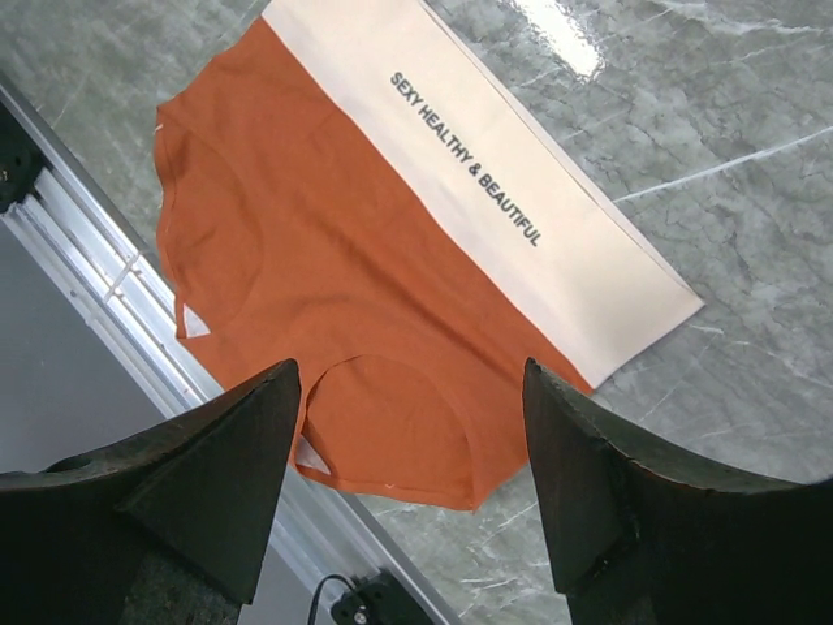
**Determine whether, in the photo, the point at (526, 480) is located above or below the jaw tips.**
below

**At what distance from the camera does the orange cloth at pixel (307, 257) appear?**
13.2 inches

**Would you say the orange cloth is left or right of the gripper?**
left

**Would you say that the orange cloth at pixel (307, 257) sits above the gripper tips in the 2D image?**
yes

